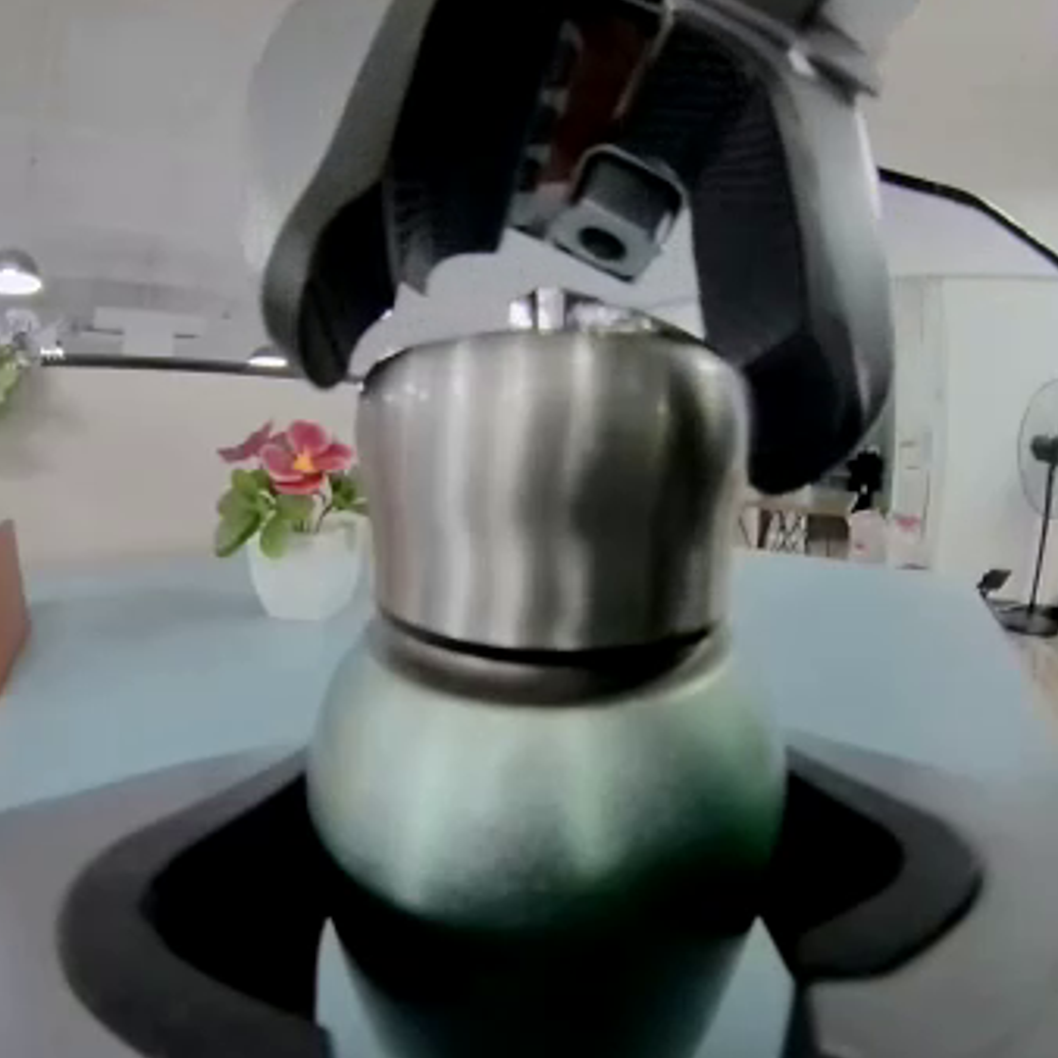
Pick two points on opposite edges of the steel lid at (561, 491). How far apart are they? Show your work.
Actual size ~ 4.7 cm
Edges: (540, 325), (583, 654)
Size in the image = sqrt((583 - 540)**2 + (654 - 325)**2) = 332 px
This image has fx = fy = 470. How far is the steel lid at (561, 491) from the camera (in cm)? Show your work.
Depth = focal length * actual size / size in the image = 470 * 4.7 / 332 = 6.7 cm
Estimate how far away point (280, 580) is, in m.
0.319
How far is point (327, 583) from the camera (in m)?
0.333
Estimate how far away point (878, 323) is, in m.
0.054
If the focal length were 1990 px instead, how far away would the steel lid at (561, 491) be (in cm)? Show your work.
Depth = focal length * actual size / size in the image = 1990 * 4.7 / 332 = 28.2 cm
